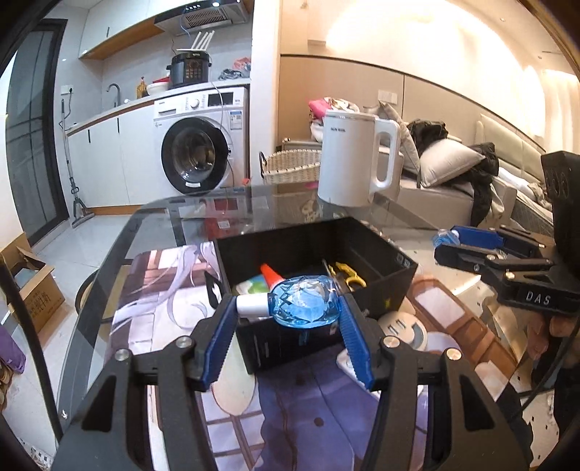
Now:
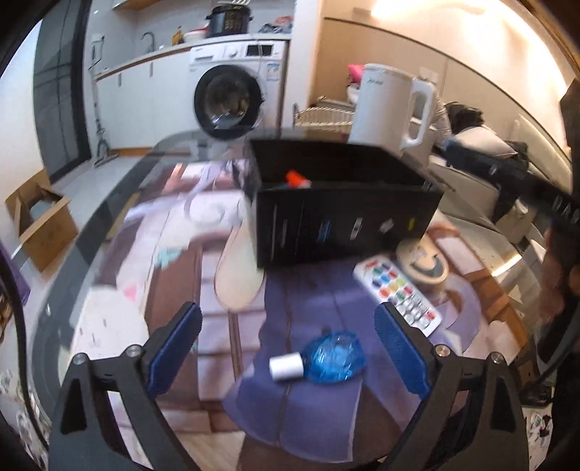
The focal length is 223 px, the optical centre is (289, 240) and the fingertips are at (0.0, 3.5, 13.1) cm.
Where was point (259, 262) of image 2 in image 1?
[248, 369]
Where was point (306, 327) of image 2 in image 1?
[300, 421]
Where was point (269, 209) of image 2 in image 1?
[249, 337]
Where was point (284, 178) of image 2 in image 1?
[258, 271]
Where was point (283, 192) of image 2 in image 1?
[259, 323]
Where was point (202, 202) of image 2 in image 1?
[183, 301]
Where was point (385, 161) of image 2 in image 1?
[357, 231]
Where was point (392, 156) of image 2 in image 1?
[363, 225]
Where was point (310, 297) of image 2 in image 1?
[299, 394]
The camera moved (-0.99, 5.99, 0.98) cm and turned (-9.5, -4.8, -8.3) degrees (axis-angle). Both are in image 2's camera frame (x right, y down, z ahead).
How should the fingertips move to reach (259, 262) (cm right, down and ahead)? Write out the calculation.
In image 1: (248, 369)
Lens distortion: too large to triangulate
Depth ~ 17.4 cm
Right of the camera = (x - centre x) * depth / focal length = (259 - 289) * 17.4 / 223 = -2.3 cm
Down from the camera = (y - centre y) * depth / focal length = (262 - 240) * 17.4 / 223 = 1.7 cm
Offset = (right, down, depth) - fingertips = (-2.3, 1.7, 17.4) - (0.0, 3.5, 13.1) = (-2.3, -1.8, 4.3) cm
Between the fingers? no
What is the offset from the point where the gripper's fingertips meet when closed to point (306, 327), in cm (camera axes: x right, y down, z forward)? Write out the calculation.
In image 1: (300, 421)
Lens distortion: too large to triangulate
Depth ~ 14.5 cm
Right of the camera ~ 1.2 cm
Down from the camera ~ 6.0 cm
Offset = (right, down, depth) - fingertips = (1.2, 6.0, 14.5) - (0.0, 3.5, 13.1) = (1.2, 2.5, 1.4) cm
Between the fingers? no
